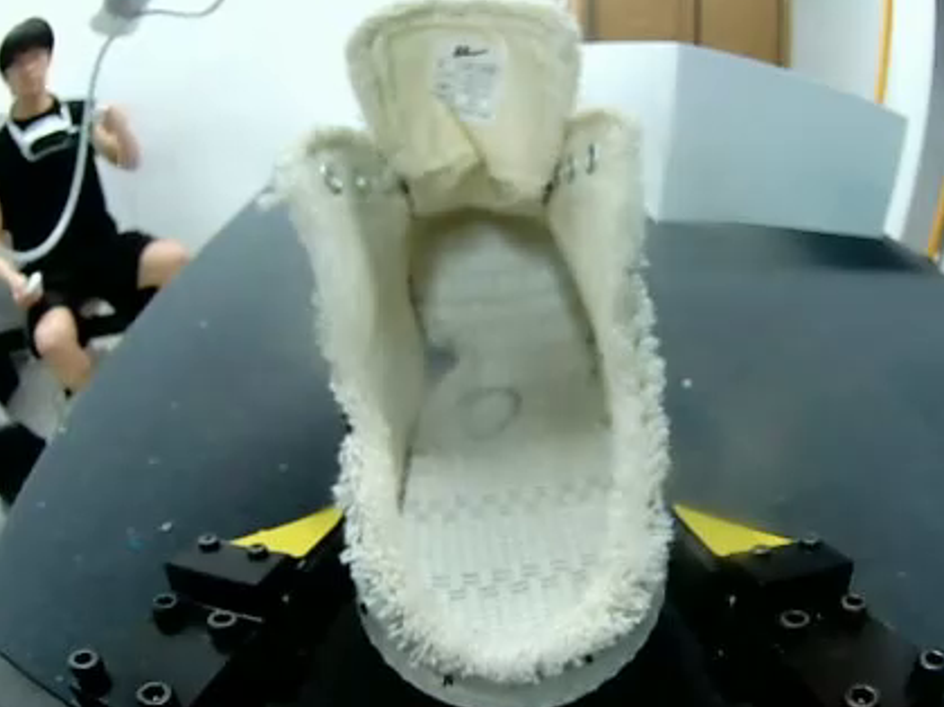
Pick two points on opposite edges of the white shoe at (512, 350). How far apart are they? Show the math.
Real size ≈ 7.1 cm
Opposite edges: (331, 382), (651, 327)
Size in pixels = √((651 − 331)² + (382 − 327)²) = 325 px
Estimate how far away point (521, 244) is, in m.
0.163
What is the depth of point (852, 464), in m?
0.146
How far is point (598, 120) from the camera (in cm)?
11.8
